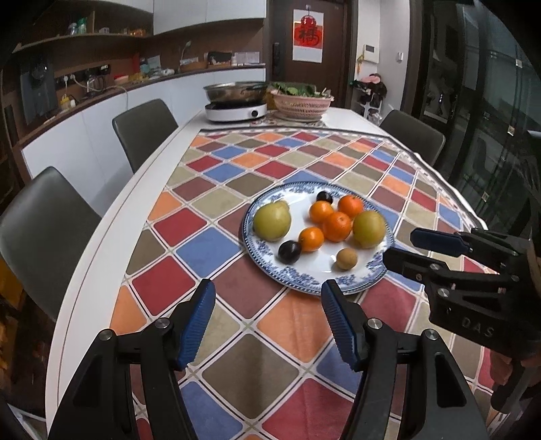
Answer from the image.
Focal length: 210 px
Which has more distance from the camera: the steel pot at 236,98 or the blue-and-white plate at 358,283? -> The steel pot, it's more distant.
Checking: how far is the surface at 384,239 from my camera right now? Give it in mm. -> Maybe 266 millimeters.
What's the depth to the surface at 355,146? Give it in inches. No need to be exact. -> Looks like 22 inches.
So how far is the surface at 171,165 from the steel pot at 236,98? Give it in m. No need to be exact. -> They're about 0.38 meters apart.
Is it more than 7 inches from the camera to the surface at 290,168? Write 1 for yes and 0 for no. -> 1
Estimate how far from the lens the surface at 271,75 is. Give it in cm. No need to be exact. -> Estimated at 176 centimeters.
